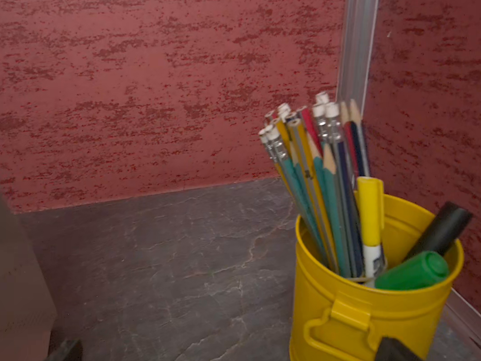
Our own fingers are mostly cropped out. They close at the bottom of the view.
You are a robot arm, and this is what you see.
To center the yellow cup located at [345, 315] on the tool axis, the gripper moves 6.3 centimetres to the right and 4.0 centimetres down.
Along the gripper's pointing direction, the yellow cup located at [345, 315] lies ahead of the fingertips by 5.3 centimetres.
